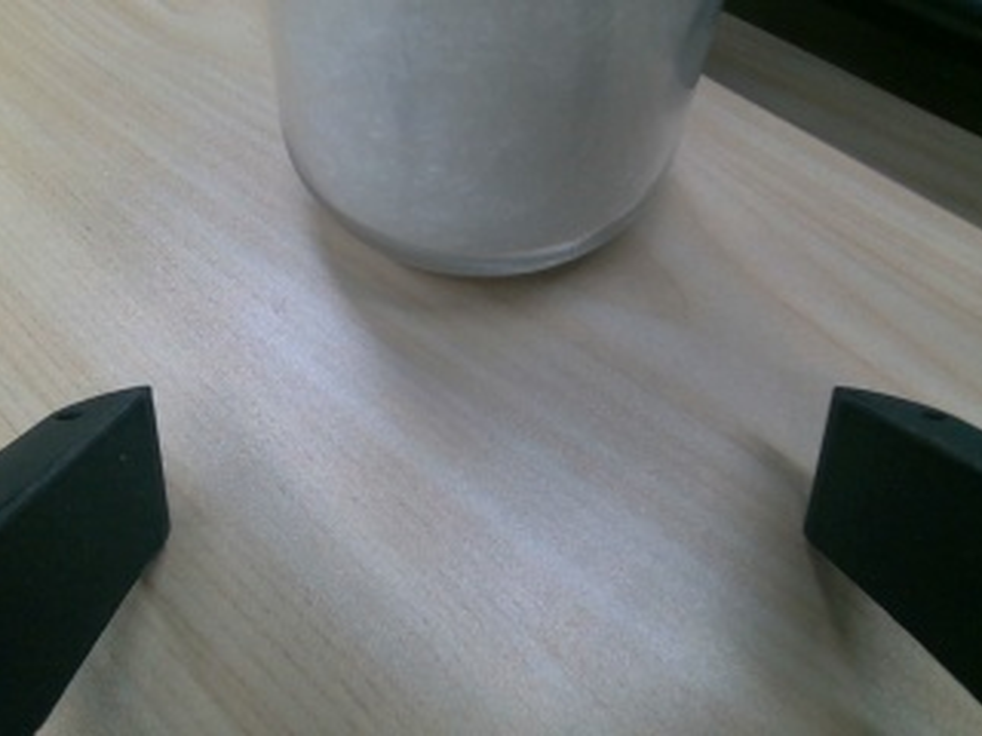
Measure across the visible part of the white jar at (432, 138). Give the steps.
Physical size: about 8.0 cm
Edges: (283, 138), (679, 138)
Size in the image = 679 - 283 = 396 px
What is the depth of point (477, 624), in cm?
11.7
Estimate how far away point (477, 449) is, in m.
0.132
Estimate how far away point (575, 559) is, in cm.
12.2
